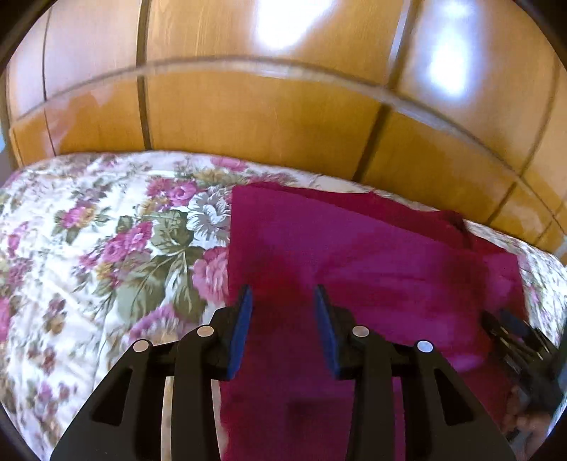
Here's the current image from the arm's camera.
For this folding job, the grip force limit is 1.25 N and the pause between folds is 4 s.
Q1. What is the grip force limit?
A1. The grip force limit is 1.25 N.

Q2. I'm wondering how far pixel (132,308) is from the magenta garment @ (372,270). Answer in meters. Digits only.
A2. 0.192

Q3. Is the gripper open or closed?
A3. It's open.

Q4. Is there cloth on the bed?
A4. Yes, there is.

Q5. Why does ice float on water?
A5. Ice floats because it is less dense than liquid water.

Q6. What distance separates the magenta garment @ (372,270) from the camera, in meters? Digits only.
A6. 0.165

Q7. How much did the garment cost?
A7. I can't tell the garment's price from a photo.

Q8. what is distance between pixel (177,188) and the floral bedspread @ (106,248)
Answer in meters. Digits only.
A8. 0.100

